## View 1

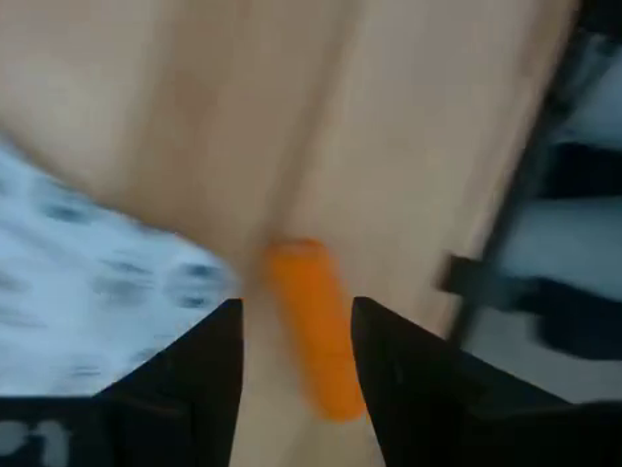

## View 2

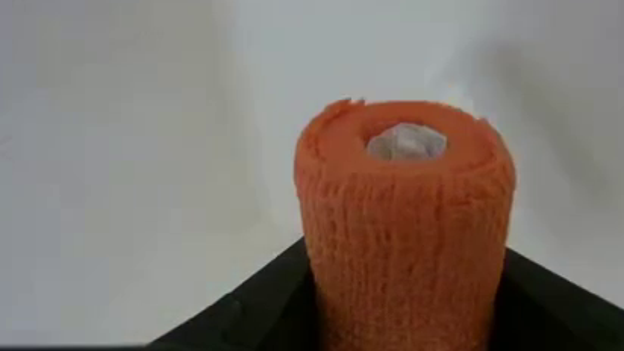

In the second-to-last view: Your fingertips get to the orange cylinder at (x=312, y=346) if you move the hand 2 centimetres to the right, 8 centimetres down and 11 centimetres forward.
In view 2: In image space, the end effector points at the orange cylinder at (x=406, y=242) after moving up.
